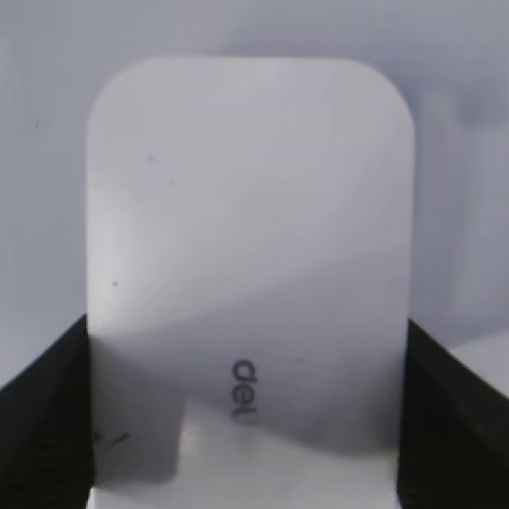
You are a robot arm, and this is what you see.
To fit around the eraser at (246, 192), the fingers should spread 6 cm.
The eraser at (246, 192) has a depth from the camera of 9 cm.
